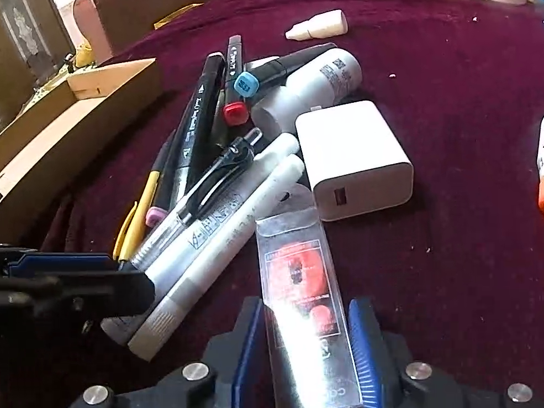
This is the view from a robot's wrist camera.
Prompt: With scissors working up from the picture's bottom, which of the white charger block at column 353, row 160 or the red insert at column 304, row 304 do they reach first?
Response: the red insert

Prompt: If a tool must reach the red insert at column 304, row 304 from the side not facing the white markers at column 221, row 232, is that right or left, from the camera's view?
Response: right

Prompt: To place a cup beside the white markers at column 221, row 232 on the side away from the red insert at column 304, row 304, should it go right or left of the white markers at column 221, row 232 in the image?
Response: left

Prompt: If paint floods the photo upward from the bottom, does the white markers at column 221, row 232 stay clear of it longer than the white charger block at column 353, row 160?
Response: no

